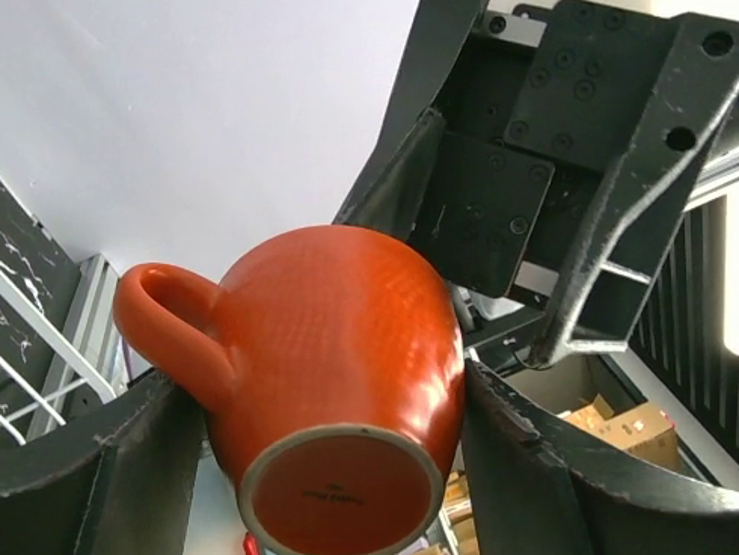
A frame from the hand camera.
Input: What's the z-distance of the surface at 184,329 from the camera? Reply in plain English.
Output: 4.5 inches.
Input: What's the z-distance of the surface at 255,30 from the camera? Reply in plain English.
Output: 25.7 inches.
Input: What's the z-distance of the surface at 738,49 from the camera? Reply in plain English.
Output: 6.6 inches.
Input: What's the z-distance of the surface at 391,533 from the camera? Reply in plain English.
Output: 4.4 inches.
